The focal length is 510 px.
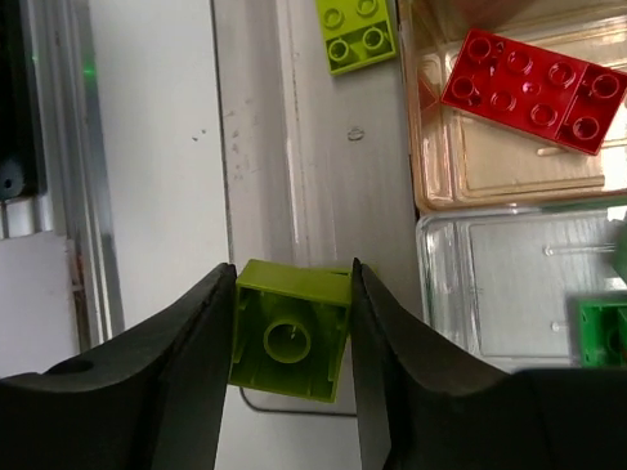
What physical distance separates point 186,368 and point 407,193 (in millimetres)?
167

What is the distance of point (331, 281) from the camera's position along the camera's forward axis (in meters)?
0.144

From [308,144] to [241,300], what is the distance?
12.8 cm

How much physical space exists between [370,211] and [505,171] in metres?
0.063

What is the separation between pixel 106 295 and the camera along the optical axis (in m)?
0.308

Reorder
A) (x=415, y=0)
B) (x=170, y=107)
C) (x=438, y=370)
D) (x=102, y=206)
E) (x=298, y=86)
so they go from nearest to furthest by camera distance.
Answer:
(x=438, y=370)
(x=415, y=0)
(x=298, y=86)
(x=170, y=107)
(x=102, y=206)

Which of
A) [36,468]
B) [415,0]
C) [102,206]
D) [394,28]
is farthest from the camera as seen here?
[102,206]

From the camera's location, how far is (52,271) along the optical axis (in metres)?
0.320

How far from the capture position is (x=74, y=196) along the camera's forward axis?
31.6 cm

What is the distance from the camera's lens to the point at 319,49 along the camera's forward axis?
24.9cm

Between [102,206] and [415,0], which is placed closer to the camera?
[415,0]

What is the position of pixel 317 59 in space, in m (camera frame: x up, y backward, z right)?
(0.087, -0.249, 0.002)

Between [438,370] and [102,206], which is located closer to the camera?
[438,370]

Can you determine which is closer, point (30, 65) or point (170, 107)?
point (170, 107)

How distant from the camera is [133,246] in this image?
0.979ft

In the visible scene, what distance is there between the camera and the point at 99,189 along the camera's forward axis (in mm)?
307

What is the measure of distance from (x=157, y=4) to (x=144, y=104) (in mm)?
58

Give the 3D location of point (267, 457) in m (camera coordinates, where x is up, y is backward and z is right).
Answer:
(-0.117, -0.268, -0.024)

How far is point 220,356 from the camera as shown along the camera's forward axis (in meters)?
0.119

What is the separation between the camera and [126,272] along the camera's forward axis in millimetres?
301

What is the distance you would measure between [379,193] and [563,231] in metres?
0.081

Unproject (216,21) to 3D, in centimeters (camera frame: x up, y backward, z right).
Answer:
(11.7, -27.1, -5.3)

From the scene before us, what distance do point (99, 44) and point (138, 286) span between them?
150mm
